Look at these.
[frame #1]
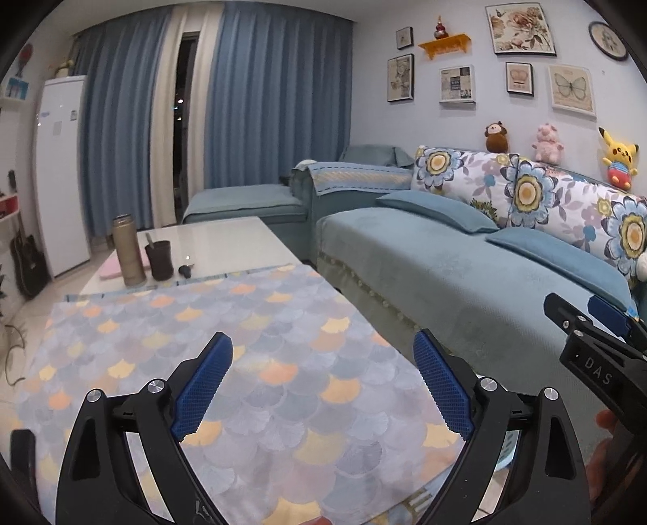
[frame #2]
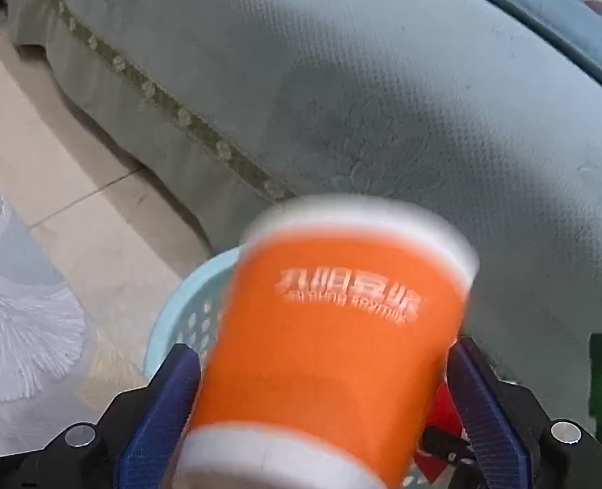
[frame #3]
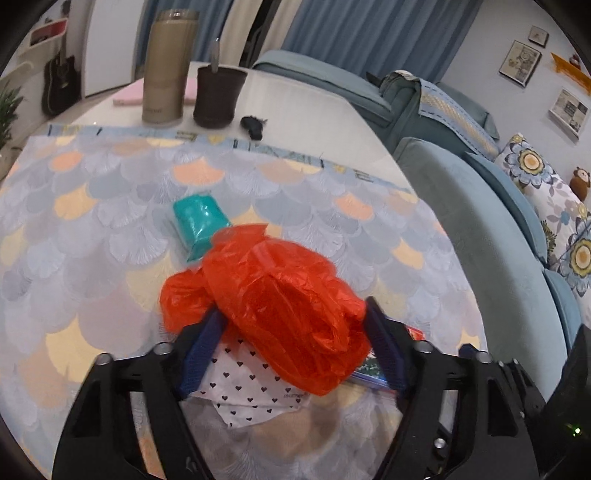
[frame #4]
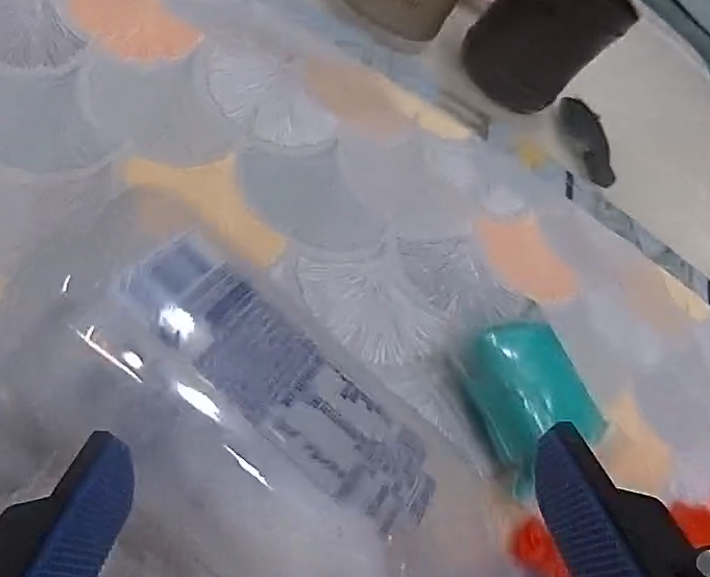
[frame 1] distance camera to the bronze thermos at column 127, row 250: 47.5 cm
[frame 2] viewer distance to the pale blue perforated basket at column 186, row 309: 31.1 cm
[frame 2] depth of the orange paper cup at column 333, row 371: 9.6 cm
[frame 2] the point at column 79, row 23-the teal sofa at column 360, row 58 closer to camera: The teal sofa at column 360, row 58
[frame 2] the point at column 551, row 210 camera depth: 31.5 cm
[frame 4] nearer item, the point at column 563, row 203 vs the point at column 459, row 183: The point at column 459, row 183
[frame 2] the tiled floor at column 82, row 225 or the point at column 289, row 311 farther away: The tiled floor at column 82, row 225
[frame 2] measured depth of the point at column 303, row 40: 37.1 cm
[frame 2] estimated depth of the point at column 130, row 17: 49.5 cm
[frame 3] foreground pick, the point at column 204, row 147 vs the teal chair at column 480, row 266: The point at column 204, row 147
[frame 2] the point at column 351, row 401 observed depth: 9.4 cm
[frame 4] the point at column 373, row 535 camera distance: 12.2 cm
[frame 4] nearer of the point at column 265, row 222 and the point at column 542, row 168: The point at column 265, row 222
